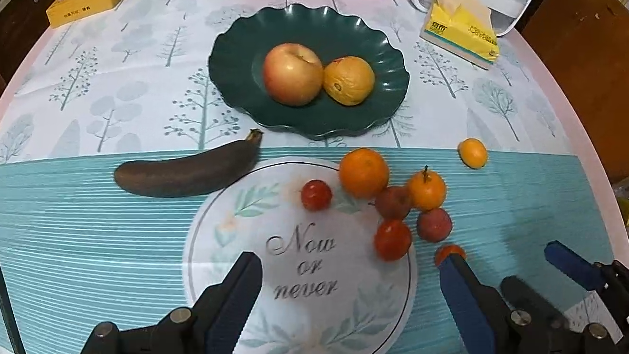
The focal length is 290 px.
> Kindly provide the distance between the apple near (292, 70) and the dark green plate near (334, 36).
161 millimeters
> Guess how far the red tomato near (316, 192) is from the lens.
243 millimeters
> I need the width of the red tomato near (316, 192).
26 millimeters
